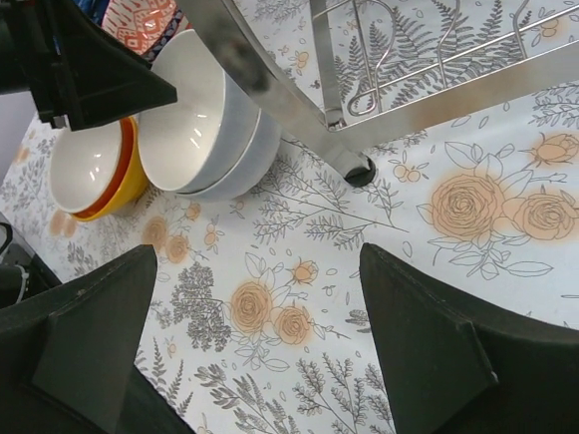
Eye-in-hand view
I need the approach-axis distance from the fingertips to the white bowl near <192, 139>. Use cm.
Approx. 16.7 cm.
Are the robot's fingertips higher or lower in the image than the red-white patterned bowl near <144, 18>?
Lower.
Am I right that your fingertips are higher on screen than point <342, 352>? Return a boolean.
True.
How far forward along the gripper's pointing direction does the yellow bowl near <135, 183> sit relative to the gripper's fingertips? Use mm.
Approx. 186 mm.
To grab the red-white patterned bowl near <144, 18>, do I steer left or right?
Left.
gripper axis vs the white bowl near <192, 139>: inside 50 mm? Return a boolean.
False
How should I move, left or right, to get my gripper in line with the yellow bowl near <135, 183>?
Left.
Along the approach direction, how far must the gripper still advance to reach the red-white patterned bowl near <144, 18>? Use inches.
Approx. 13.7 in.
